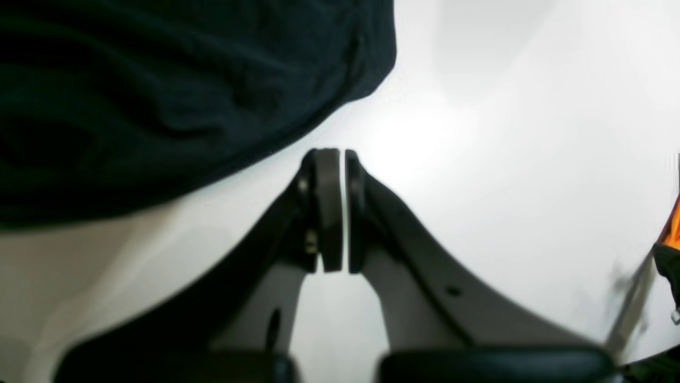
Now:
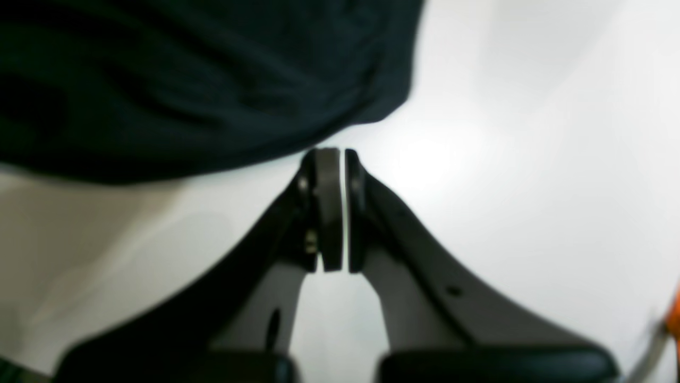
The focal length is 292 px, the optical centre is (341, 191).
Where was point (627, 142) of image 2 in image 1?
[594, 99]
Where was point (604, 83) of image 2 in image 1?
[564, 40]
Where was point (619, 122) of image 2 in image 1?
[584, 79]
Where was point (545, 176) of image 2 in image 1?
[513, 140]
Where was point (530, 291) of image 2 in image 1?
[509, 257]
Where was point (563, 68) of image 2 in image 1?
[520, 28]
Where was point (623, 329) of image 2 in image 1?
[608, 285]
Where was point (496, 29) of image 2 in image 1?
out of view
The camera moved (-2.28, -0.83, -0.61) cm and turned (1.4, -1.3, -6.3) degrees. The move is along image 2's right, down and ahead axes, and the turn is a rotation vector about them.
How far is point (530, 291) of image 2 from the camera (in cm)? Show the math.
In image 1: (509, 257)
Lens distortion: small
Without the rotation = (509, 257) rotated by (-1.4, 1.3, 6.3) degrees = (510, 284)
Parallax in x = 510 - 530 = -20 px
Pixels from centre = 510 - 341 = 169 px
Depth = (focal length * move right - pixels from centre * move ahead) / parallax = (292 * (-2.28) - 169 * (-0.61)) / (-20) = (-665.76 - (-103.09)) / (-20) = -562.67 / (-20) = 28.1 cm
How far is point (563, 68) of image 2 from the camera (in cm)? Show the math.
In image 1: (520, 28)
Lens distortion: small
Without the rotation = (520, 28) rotated by (-1.4, 1.3, 6.3) degrees = (543, 56)
Parallax in x = 543 - 563 = -20 px
Pixels from centre = 543 - 341 = 202 px
Depth = (focal length * move right - pixels from centre * move ahead) / parallax = (292 * (-2.28) - 202 * (-0.61)) / (-20) = (-665.76 - (-123.22)) / (-20) = -542.54 / (-20) = 27.1 cm
